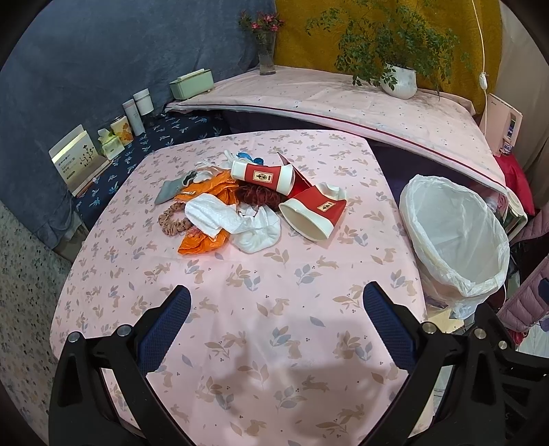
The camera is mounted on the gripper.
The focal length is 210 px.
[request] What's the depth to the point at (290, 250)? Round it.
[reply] 0.29 m
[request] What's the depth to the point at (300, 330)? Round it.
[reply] 0.22 m
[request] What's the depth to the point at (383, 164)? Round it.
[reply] 0.66 m
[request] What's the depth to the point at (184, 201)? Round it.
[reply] 0.34 m
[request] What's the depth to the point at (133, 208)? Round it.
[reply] 0.41 m
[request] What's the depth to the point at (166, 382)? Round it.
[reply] 0.18 m
